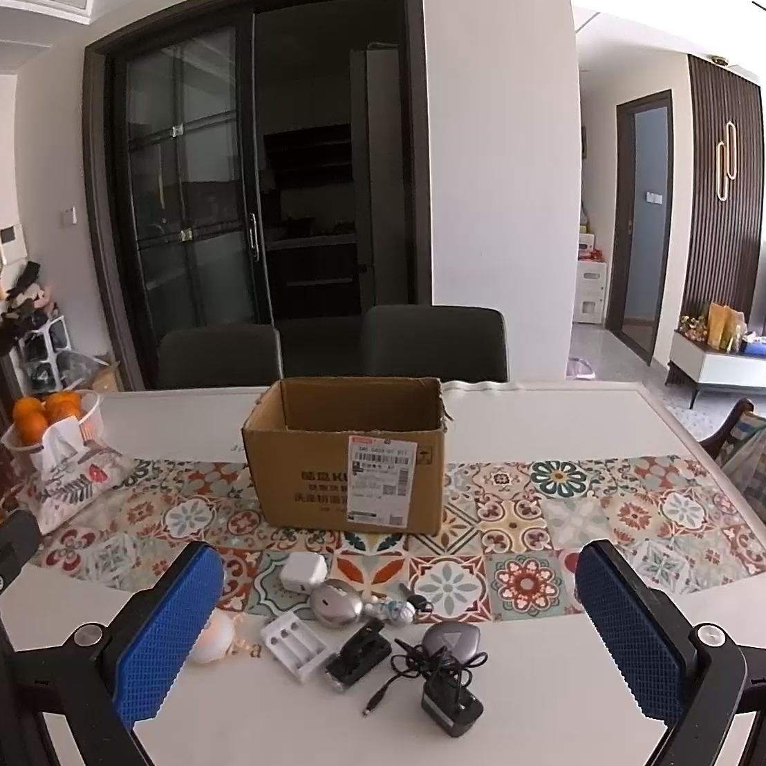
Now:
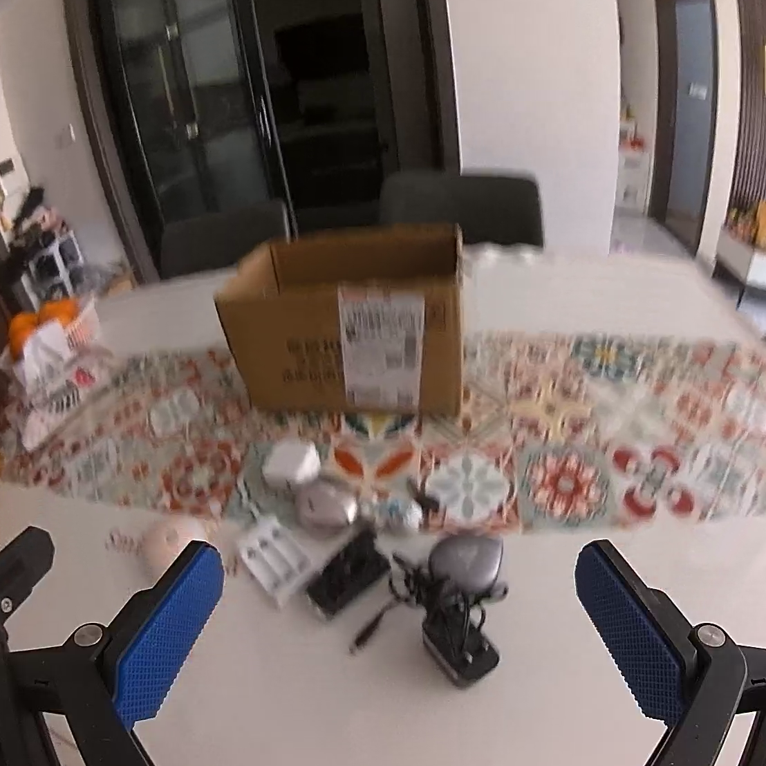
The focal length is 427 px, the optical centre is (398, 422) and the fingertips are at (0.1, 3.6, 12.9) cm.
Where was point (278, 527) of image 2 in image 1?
[296, 620]
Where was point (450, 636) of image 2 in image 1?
[446, 691]
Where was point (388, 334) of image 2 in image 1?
[386, 468]
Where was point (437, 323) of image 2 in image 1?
[426, 460]
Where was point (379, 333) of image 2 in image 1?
[379, 467]
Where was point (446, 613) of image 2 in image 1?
[443, 675]
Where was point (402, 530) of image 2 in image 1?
[400, 622]
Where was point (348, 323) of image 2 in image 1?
[355, 458]
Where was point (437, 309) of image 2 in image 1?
[426, 449]
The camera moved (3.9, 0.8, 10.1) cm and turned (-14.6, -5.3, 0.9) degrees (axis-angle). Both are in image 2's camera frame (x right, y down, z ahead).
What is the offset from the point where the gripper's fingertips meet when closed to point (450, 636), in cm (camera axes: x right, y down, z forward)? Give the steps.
Match in image 1: (446, 691)
Lens distortion: too large to triangulate
Depth by eye ≈ 23.7 cm
Right of the camera ≈ 3.2 cm
Down from the camera ≈ 13.2 cm
Offset = (right, down, depth) − fingertips = (3.2, 13.2, 23.7) − (0.1, 3.6, 12.9) = (3.1, 9.6, 10.8) cm
Would the fingertips close on that exact spot? no
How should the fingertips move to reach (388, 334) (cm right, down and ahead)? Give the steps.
Match in image 1: (386, 468)
Lens distortion: small
Without the rotation = (386, 468) rotated by (14.6, 5.3, -0.9) degrees = (426, 358)
Parallax in x = 426 − 388 = 38 px
Pixels from centre = 426 − 398 = 28 px
Depth = (focal length × move right − pixels from centre × move ahead) ÷ parallax = (427 × 3.9 − 28 × 10.1) ÷ 38 = (1665.3 − 282.8) ÷ 38 = 1382.5 ÷ 38 = 36.4 cm
Right of the camera = (x − centre x) × depth ÷ focal length = (388 − 398) × 36.4 ÷ 427 = -0.9 cm
Down from the camera = (y − centre y) × depth ÷ focal length = (334 − 422) × 36.4 ÷ 427 = -7.5 cm
Offset = (right, down, depth) − fingertips = (-0.9, -7.5, 36.4) − (0.1, 3.6, 12.9) = (-1.0, -11.1, 23.5) cm
Would the fingertips close on that exact spot? no
